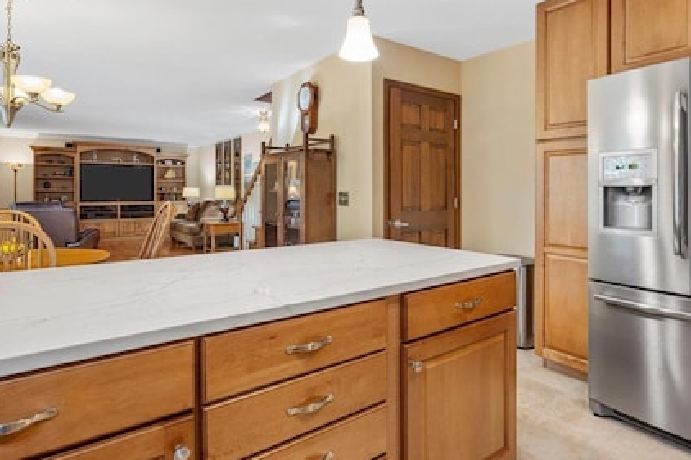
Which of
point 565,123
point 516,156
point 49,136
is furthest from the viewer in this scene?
point 49,136

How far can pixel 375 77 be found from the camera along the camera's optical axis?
3306mm

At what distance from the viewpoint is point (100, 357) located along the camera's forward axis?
2.84ft

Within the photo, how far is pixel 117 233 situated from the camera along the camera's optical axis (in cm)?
999

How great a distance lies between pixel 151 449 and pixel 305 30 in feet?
9.88

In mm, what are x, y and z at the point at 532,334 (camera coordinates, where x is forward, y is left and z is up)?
(3248, -1463, -798)

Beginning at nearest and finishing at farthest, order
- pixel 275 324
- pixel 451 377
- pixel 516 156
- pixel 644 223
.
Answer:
1. pixel 275 324
2. pixel 451 377
3. pixel 644 223
4. pixel 516 156

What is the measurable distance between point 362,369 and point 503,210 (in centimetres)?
273

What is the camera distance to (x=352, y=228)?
11.9 feet

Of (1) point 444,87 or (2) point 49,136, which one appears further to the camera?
(2) point 49,136

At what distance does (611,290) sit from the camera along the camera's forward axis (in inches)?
82.9

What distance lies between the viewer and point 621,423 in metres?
2.17

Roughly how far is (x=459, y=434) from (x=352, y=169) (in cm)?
245

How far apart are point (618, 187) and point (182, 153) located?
1060cm

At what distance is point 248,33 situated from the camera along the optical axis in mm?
3266

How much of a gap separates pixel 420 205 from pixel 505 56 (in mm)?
1483

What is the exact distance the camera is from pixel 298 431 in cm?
113

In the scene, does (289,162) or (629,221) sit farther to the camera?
(289,162)

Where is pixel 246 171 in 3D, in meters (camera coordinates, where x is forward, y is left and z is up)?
(8.59, 1.98, 1.24)

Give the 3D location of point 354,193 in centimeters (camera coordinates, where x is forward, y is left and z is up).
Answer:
(357, -9, 32)

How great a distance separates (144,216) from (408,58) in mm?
8729

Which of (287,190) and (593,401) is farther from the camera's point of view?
(287,190)

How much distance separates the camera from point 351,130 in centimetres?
355
